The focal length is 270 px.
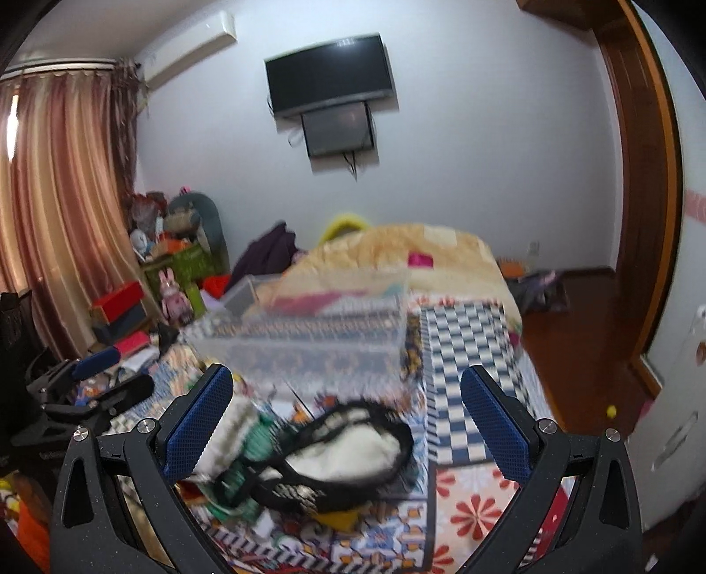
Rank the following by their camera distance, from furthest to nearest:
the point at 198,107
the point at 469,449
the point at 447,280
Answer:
the point at 198,107
the point at 447,280
the point at 469,449

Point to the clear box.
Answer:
(308,335)

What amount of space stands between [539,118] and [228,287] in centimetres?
202.0

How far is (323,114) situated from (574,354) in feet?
6.140

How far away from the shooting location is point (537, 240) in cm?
150.9

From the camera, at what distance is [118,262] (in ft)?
4.574

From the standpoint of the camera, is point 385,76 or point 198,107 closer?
point 385,76

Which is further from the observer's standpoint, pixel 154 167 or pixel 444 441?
pixel 154 167

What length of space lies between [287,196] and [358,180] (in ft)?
1.532

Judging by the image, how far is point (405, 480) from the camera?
7.04 inches

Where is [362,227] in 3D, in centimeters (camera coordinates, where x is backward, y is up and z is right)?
(-166.4, 40.8, 10.6)

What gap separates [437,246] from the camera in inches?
33.81

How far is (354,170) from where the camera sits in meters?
1.530

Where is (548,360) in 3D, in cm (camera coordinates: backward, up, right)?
(-99.0, -31.7, 95.3)

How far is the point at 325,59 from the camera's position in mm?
1159

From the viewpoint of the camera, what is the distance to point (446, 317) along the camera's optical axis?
362mm

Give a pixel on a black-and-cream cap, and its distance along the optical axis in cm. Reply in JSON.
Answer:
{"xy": [348, 450], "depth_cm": 16.8}

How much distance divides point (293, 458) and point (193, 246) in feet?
5.804

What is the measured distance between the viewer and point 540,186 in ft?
4.400
